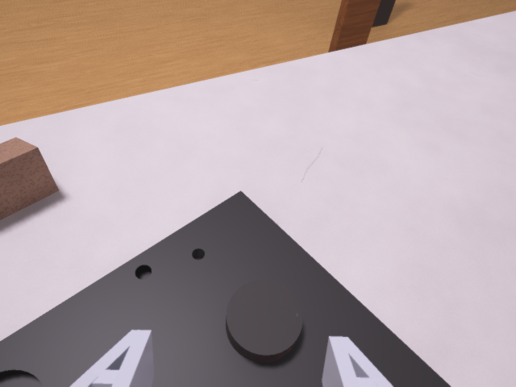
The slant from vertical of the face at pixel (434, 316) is 90°.
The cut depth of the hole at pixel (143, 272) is 0.6 cm.
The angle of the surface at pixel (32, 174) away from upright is 0°.
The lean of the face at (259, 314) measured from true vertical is 90°.
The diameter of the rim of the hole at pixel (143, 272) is 0.7 cm.
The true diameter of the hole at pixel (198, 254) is 0.6 cm.
